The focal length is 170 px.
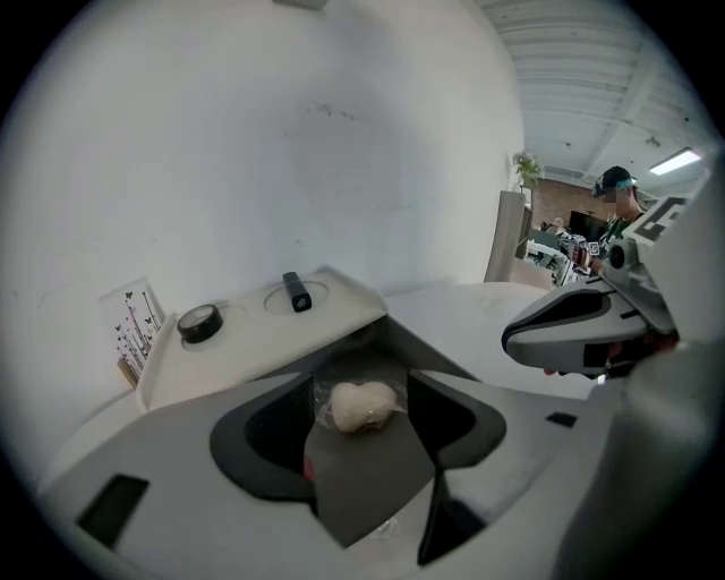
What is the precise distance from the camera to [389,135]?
0.783 feet

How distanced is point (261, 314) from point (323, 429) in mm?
132

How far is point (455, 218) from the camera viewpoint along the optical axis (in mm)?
457

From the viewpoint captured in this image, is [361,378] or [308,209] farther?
[308,209]

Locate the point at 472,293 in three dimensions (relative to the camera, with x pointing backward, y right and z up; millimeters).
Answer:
(-349, 254, -9)

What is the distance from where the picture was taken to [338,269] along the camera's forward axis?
0.282 meters

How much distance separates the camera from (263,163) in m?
0.162

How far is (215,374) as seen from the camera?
0.343 feet

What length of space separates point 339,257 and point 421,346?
0.188 metres

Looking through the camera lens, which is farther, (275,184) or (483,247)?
(483,247)

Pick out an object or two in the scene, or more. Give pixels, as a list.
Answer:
- cream makeup sponge [364,406]

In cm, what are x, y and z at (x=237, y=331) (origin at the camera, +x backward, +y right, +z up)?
(-14.8, -12.4, -4.2)

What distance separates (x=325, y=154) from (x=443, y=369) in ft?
0.965

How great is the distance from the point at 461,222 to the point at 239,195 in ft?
1.906

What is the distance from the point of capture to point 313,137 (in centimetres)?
18.0

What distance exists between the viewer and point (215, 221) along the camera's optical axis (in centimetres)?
15.6

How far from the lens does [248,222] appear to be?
18.0 centimetres

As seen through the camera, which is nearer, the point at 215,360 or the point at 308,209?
the point at 215,360
